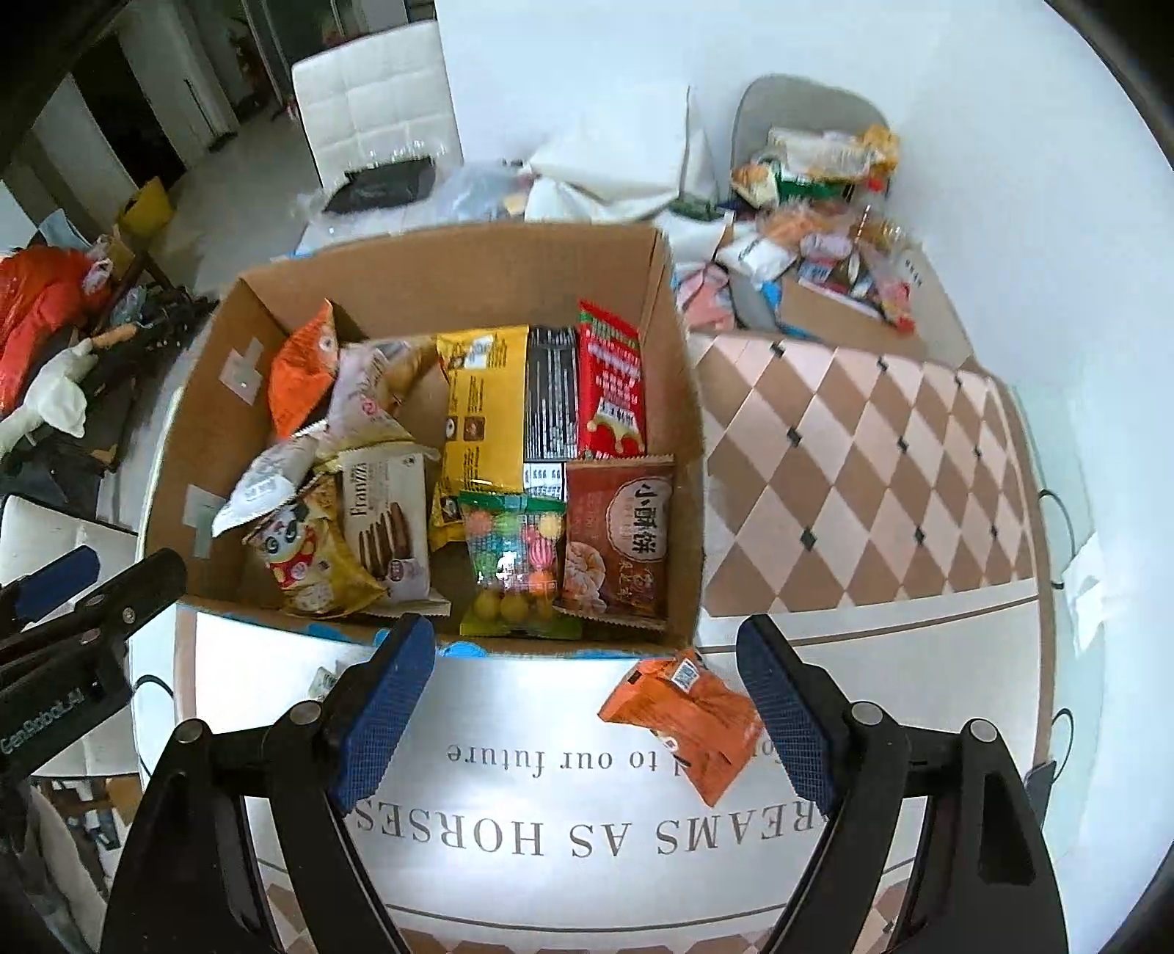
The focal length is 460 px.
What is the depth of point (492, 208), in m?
0.685
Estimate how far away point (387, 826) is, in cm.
23.7
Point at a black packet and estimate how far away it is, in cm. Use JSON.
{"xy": [551, 401], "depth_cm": 28.3}
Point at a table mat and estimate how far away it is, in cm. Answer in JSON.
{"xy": [558, 800], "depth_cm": 24.9}
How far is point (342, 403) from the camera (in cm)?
26.9
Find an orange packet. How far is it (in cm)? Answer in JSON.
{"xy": [683, 716], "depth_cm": 24.2}
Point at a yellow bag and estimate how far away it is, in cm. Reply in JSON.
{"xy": [483, 408], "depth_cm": 27.9}
